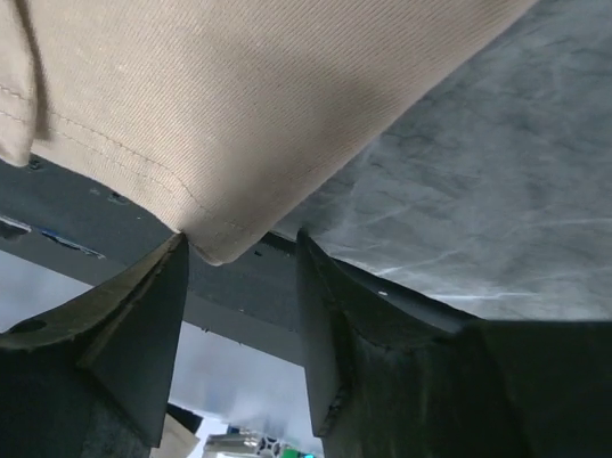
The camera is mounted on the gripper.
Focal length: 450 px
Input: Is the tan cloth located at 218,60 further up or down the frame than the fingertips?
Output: up
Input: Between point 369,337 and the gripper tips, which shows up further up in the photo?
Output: the gripper tips
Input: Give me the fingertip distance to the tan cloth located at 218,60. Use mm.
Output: 73 millimetres
